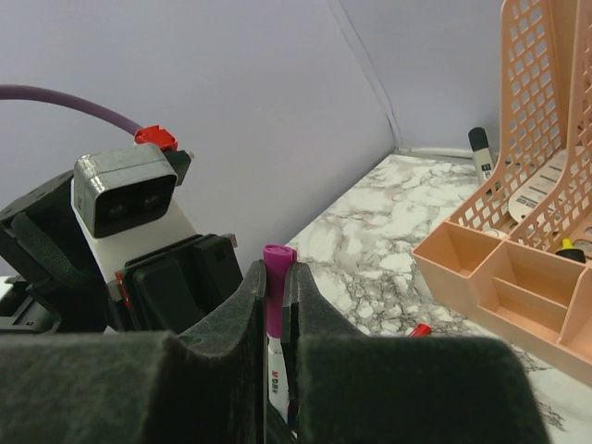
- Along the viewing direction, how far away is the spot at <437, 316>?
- Around 46.0 centimeters.
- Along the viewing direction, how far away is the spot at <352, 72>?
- Around 78.5 centimeters.
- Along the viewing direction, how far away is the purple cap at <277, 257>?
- Around 13.5 centimeters.
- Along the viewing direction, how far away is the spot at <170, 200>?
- Around 20.0 centimeters.
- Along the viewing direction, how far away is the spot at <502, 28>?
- Around 41.1 centimeters.
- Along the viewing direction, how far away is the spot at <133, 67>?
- Around 60.1 centimeters.
